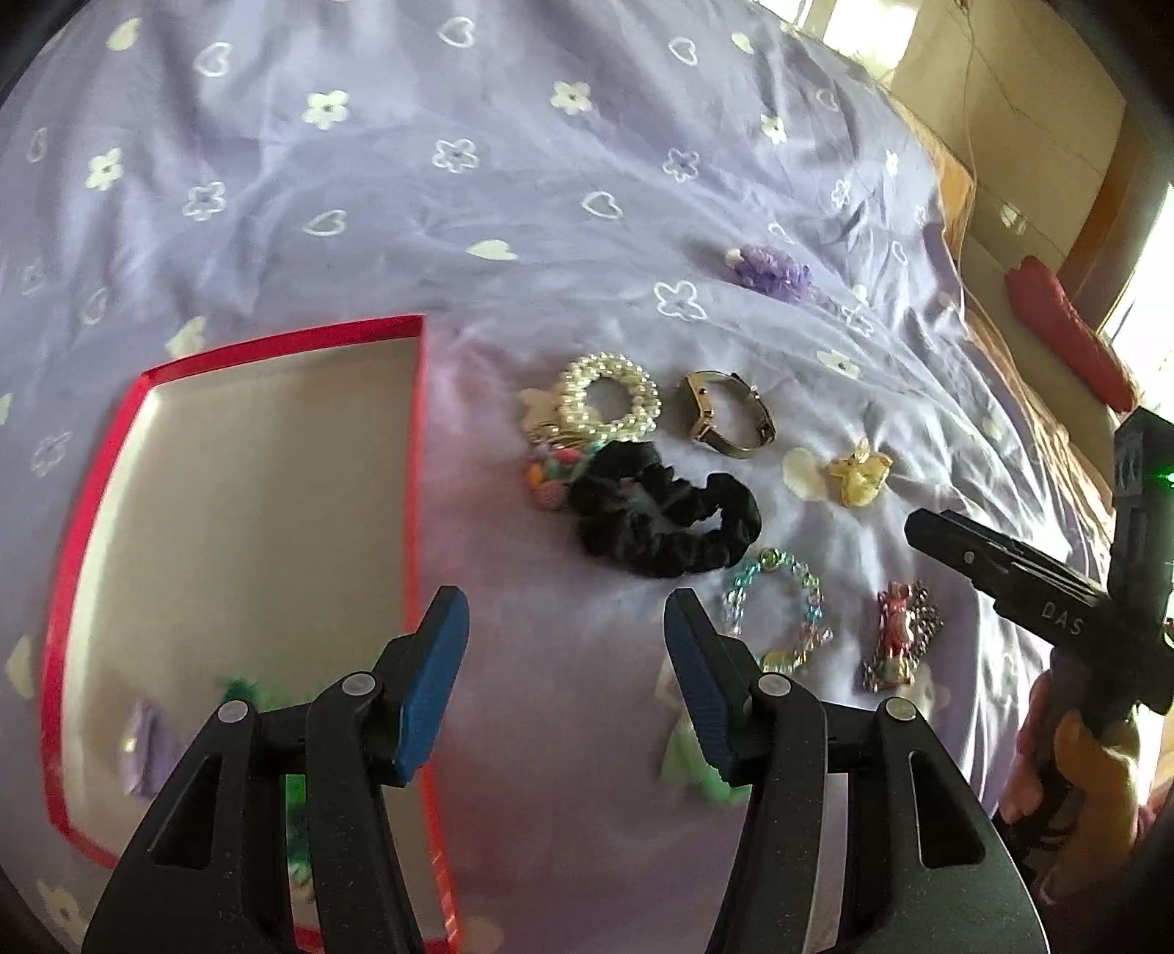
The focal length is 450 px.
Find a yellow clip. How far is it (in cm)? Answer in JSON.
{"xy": [861, 473], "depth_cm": 23.0}
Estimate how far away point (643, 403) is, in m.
0.238
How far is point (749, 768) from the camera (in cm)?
6.2
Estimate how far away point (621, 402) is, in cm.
24.4
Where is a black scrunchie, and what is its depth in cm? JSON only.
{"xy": [660, 517], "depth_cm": 19.2}
